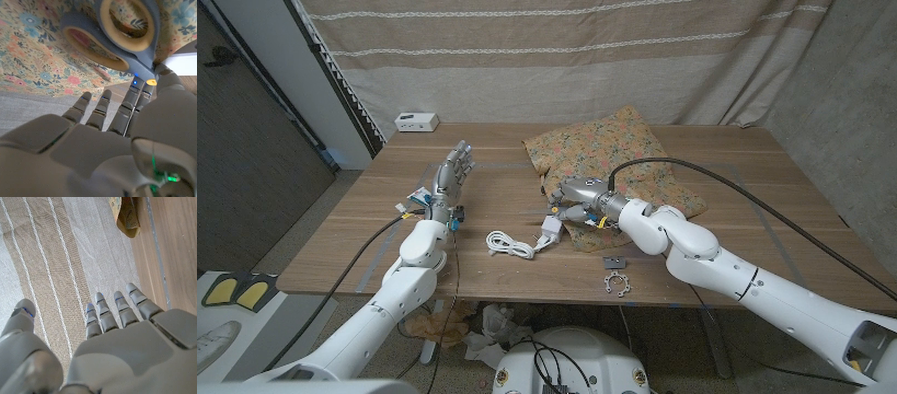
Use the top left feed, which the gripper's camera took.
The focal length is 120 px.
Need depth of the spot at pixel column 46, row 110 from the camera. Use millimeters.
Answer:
586 mm.
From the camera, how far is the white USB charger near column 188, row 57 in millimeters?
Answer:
112 mm.
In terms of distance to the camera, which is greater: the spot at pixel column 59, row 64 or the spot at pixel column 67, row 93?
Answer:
The spot at pixel column 67, row 93.
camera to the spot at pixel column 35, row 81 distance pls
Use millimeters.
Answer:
270 mm.
